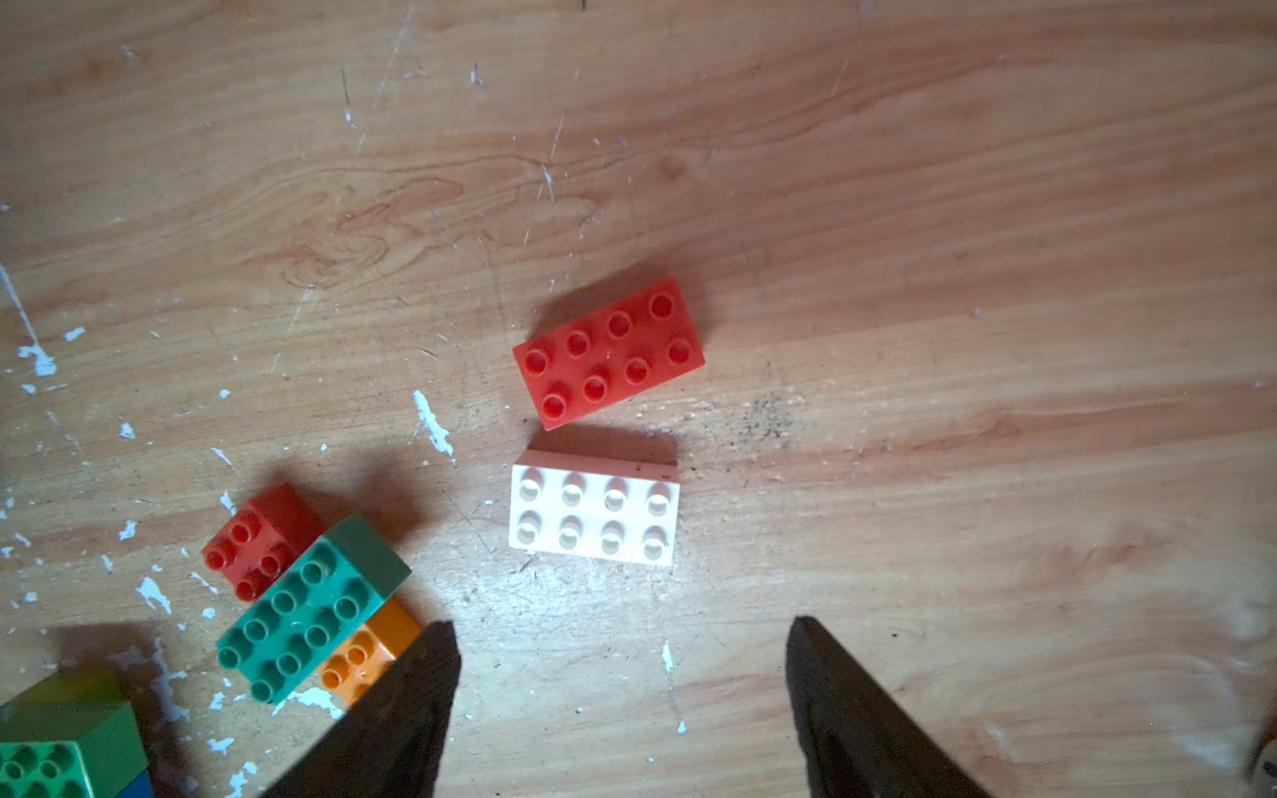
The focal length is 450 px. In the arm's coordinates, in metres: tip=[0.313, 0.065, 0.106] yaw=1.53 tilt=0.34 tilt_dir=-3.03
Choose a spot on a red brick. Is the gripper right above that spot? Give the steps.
Red brick: pixel (609, 353)
Spot straight below the gripper: (639, 507)
Error right in the image ≈ -0.011 m
Error up in the image ≈ 0.054 m
Image right, in the arm's axes = (cos(yaw), sin(yaw)) = (cos(1.53), sin(1.53)) = (0.041, 0.999)
Image up, in the arm's axes = (-sin(yaw), cos(yaw)) = (-0.999, 0.041)
Move = error right × image right + error up × image up = -0.011 × (0.041, 0.999) + 0.054 × (-0.999, 0.041) = (-0.054, -0.009) m
New position = tip + move = (0.313, 0.065) + (-0.054, -0.009) = (0.259, 0.056) m
Length of the move = √((-0.054)² + (-0.009)²) = 0.055 m
Lined up (within 0.02 m)? 0.055 ≥ 0.02, so no
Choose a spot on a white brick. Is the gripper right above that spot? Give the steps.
White brick: pixel (594, 515)
Spot straight below the gripper: (639, 507)
Error right in the image ≈ -0.018 m
Error up in the image ≈ -0.004 m
Image right, in the arm's axes = (cos(yaw), sin(yaw)) = (cos(1.53), sin(1.53)) = (0.041, 0.999)
Image up, in the arm's axes = (-sin(yaw), cos(yaw)) = (-0.999, 0.041)
Move = error right × image right + error up × image up = -0.018 × (0.041, 0.999) + (-0.004) × (-0.999, 0.041) = (0.003, -0.018) m
New position = tip + move = (0.313, 0.065) + (0.003, -0.018) = (0.316, 0.047) m
Length of the move = √(0.003² + (-0.018)²) = 0.018 m
Lined up (within 0.02 m)? 0.018 < 0.02, so yes
